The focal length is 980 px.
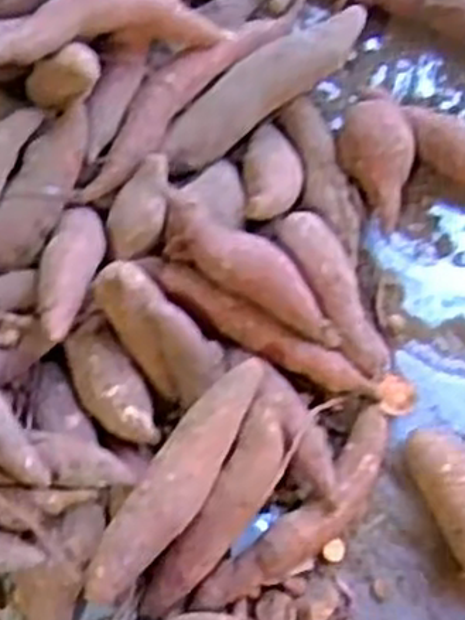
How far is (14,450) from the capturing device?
0.46 m

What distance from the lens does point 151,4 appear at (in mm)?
515

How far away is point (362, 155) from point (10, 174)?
195 mm

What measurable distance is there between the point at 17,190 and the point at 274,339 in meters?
0.16

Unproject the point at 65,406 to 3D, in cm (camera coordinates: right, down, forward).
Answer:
(-8.9, 5.1, 51.4)

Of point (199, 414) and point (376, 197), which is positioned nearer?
point (199, 414)

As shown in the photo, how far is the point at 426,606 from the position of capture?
52.6 centimetres

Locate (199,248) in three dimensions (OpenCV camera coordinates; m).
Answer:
(-0.017, -0.031, 0.508)

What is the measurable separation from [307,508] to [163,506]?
0.08m

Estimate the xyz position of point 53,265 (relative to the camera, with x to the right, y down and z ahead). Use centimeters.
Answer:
(-9.1, -2.3, 49.2)

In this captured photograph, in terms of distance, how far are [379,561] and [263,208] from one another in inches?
7.82

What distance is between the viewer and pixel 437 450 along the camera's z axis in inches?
20.54

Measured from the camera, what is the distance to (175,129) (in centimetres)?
55.5

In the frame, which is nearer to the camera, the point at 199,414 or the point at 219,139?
the point at 199,414

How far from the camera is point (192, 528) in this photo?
49.6cm

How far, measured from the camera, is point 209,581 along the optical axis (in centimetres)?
50.9

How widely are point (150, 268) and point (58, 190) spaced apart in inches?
2.49

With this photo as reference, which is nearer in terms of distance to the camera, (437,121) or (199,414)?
(199,414)

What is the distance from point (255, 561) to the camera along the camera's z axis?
0.51 m

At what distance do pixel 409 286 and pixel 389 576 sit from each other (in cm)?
16.3

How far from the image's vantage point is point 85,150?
524mm
